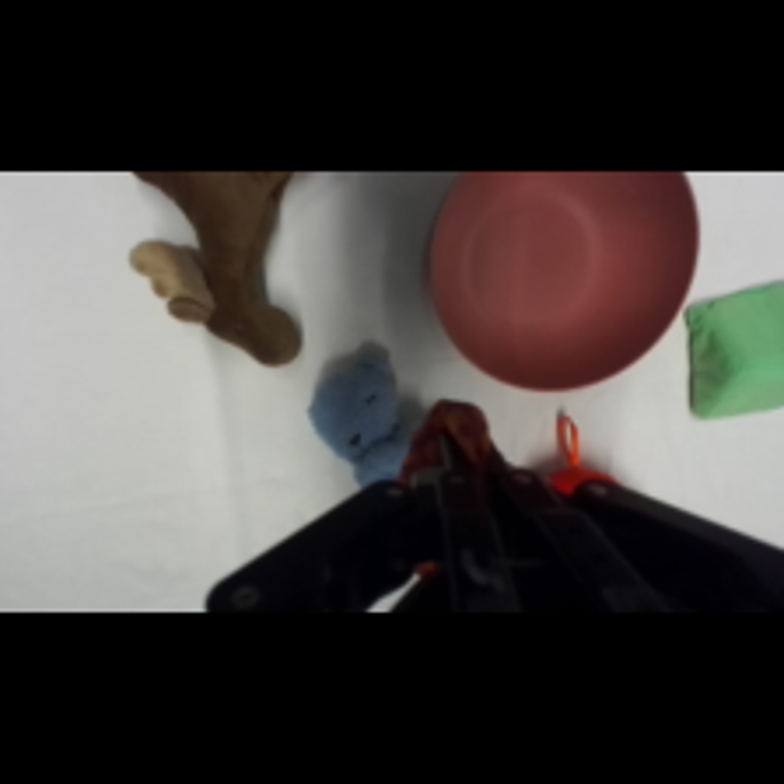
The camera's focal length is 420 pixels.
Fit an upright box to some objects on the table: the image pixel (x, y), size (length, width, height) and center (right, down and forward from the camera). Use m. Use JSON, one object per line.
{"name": "brown plush toy", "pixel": [232, 215], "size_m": [0.126, 0.095, 0.060], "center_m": [-0.116, -0.085, 0.302]}
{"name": "blue plush toy", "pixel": [355, 411], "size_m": [0.079, 0.074, 0.067], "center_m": [-0.017, 0.015, 0.324]}
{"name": "pink bowl", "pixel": [551, 281], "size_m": [0.173, 0.152, 0.052], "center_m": [0.116, -0.083, 0.310]}

